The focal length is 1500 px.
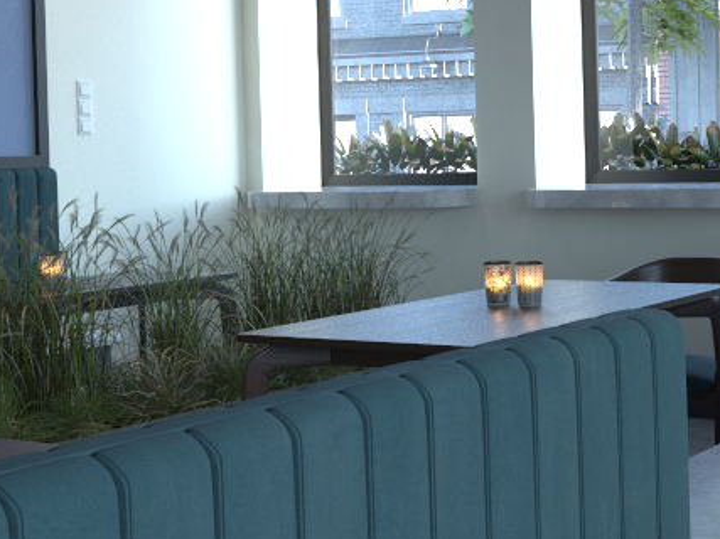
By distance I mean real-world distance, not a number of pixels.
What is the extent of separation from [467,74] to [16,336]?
405 centimetres

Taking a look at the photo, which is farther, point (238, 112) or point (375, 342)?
point (238, 112)

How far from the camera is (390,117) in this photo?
7.84m

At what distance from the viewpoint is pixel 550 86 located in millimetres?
6861

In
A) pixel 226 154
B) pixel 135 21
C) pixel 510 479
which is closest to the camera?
pixel 510 479

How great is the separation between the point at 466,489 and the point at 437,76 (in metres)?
6.09

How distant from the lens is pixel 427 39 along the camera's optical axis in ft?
25.1

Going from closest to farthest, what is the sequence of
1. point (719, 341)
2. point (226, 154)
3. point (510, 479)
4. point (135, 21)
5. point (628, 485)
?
point (510, 479) < point (628, 485) < point (719, 341) < point (135, 21) < point (226, 154)

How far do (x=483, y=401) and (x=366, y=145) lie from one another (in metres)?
6.28

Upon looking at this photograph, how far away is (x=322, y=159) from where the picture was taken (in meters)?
8.11

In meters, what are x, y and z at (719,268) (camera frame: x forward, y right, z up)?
(5.02, 1.22, 0.00)

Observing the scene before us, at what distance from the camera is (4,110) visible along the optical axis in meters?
6.58

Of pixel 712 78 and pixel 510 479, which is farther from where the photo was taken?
pixel 712 78

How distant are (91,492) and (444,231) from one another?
19.3ft

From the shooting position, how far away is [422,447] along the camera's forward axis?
1615mm

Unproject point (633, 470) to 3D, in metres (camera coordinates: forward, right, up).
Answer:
(2.01, 0.37, -0.27)

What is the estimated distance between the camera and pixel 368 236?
7.37 metres

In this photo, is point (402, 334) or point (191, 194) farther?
point (191, 194)

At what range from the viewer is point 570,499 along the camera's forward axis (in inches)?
73.8

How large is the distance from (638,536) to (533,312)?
75.3 inches

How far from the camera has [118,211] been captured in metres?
7.12

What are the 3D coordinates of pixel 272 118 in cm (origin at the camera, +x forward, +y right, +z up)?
(779, -45, 78)

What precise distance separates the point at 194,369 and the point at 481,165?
2.83m
